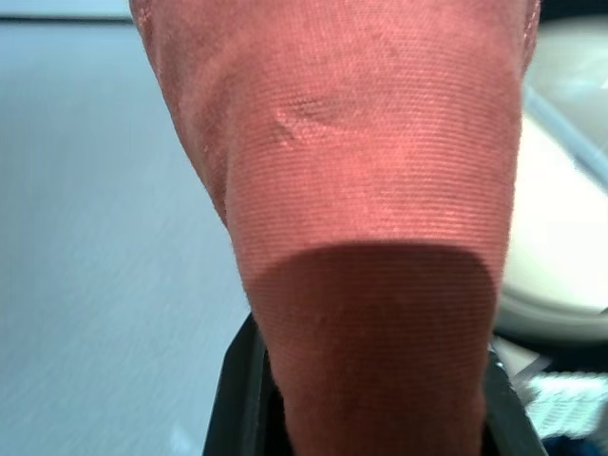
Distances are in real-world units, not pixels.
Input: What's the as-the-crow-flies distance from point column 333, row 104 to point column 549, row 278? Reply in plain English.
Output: They're about 384mm apart.
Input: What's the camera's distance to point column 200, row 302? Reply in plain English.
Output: Approximately 743mm.
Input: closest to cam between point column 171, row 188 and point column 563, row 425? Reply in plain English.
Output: It looks like point column 563, row 425 is nearer.
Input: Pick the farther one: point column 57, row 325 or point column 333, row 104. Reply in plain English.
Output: Point column 57, row 325 is the farther one.
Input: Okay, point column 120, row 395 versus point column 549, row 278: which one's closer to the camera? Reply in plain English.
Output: Point column 549, row 278, by the look of it.
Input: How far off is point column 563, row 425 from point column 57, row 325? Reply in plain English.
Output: The distance is about 773mm.
